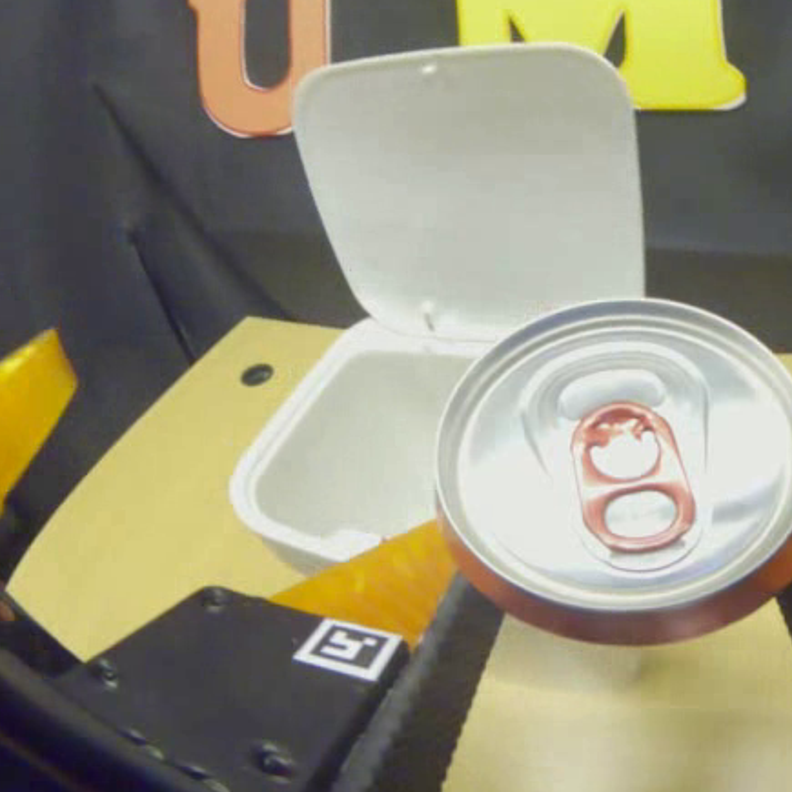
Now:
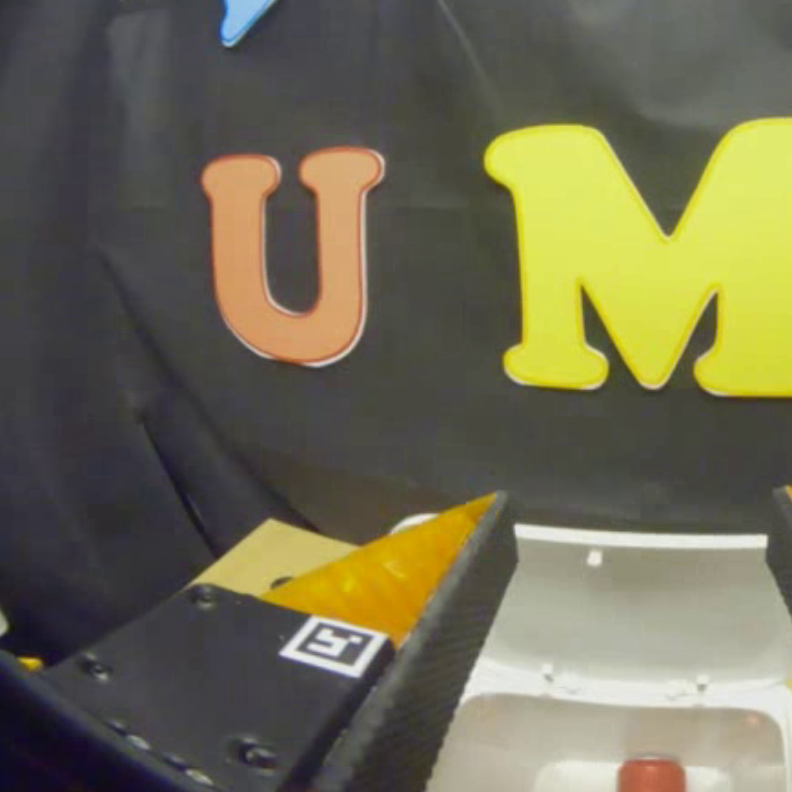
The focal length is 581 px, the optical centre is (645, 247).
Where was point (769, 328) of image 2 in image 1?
[672, 42]
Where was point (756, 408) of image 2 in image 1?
[667, 122]
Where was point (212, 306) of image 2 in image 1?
[195, 101]
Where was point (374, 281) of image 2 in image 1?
[336, 43]
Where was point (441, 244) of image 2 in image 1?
[393, 4]
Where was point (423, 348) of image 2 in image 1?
hidden
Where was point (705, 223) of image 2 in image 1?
out of view
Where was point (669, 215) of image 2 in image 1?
out of view
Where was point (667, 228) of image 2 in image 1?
out of view
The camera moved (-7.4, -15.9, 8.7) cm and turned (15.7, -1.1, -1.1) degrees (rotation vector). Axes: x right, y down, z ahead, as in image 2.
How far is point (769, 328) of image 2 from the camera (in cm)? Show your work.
Match in image 1: (672, 42)
Lens distortion: too large to triangulate
Depth by eye ≈ 52.9 cm
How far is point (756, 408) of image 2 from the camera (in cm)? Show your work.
Match in image 1: (667, 122)
Lens distortion: too large to triangulate
Depth by eye ≈ 53.9 cm
